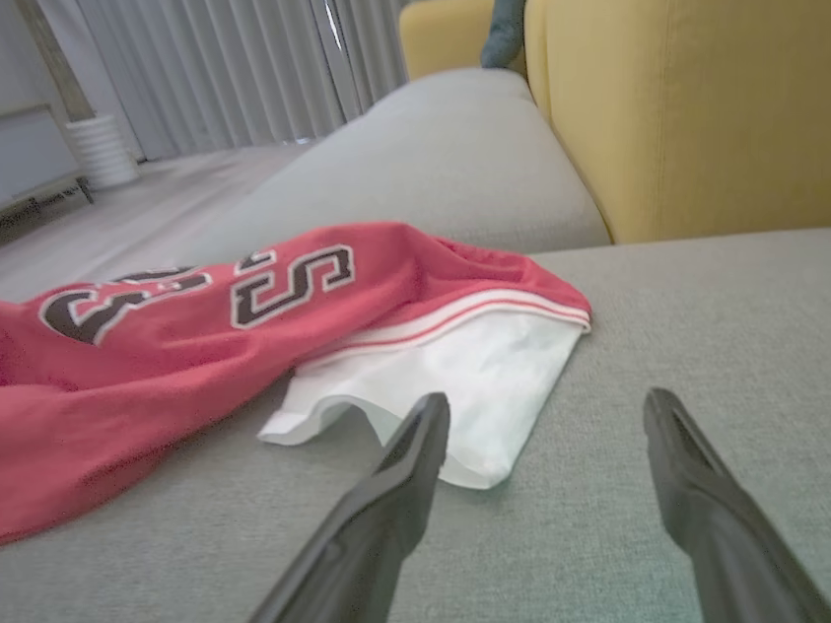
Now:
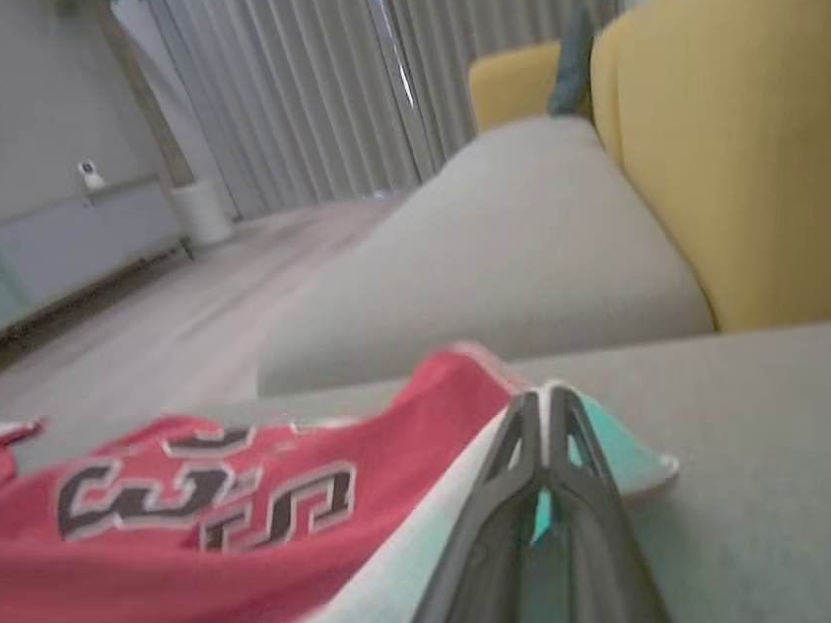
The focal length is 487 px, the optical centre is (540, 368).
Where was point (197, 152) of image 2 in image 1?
[96, 84]
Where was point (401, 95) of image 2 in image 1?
[328, 37]
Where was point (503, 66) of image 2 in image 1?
[435, 12]
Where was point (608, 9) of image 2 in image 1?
out of view
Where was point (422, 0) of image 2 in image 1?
out of view
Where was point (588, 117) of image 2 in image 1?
[522, 72]
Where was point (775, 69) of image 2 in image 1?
[660, 3]
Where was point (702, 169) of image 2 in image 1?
[606, 104]
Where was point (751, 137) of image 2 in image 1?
[641, 67]
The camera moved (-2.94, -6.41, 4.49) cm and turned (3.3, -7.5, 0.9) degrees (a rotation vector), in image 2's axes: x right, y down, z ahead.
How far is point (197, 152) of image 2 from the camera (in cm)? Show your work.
Same point in image 1: (96, 84)
Lens distortion: too large to triangulate
Estimated depth ≈ 327.7 cm
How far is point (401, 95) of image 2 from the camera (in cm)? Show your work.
Same point in image 1: (328, 37)
Lens distortion: small
With the camera's turn undone = (328, 37) rotated by (-3.3, 7.5, -0.9) degrees = (402, 93)
Shift in y = 93 - 95 = -2 px, too small to triangulate
Estimated depth ≈ 326.0 cm
